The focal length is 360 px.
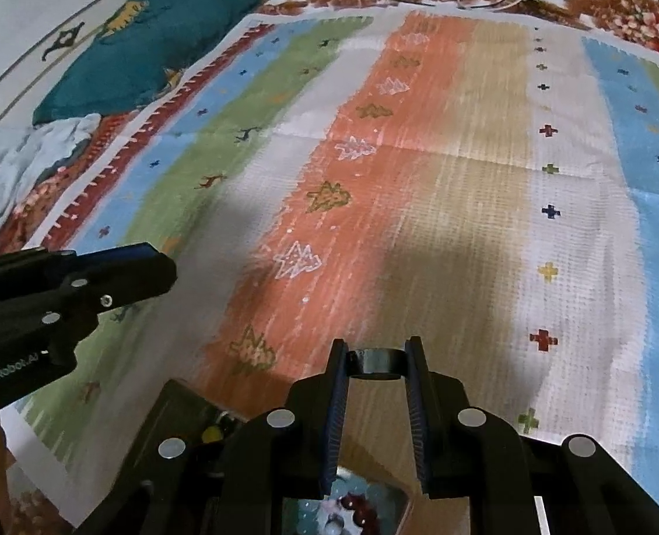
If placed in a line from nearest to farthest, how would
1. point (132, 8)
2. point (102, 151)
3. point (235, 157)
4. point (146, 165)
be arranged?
point (235, 157) → point (146, 165) → point (102, 151) → point (132, 8)

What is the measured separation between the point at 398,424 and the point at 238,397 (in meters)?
0.111

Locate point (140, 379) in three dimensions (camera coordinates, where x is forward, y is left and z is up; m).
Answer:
(0.255, 0.157, -0.090)

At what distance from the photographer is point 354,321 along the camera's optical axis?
24.8 cm

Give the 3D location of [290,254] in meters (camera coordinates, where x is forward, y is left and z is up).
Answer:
(0.293, 0.032, 0.011)

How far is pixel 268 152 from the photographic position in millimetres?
377

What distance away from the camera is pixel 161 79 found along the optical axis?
21.73 inches

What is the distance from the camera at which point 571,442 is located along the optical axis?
0.061 meters

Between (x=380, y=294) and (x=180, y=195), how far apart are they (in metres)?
0.258

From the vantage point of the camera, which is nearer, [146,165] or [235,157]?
[235,157]

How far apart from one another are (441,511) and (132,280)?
0.197 m

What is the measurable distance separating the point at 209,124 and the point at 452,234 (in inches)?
14.40

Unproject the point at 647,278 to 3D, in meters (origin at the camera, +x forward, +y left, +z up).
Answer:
(0.198, -0.245, -0.009)

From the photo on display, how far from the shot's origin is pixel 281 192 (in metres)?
0.337

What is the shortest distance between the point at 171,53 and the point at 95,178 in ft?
1.015

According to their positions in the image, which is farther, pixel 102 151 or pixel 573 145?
pixel 102 151

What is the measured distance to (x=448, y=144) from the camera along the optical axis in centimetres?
32.6

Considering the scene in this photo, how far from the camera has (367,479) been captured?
6.98 inches

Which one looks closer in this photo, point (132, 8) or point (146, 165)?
point (146, 165)

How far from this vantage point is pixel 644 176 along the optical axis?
246 mm

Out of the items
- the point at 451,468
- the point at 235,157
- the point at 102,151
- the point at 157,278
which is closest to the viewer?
the point at 451,468

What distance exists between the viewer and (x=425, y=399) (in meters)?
0.088

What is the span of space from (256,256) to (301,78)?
12.25 inches
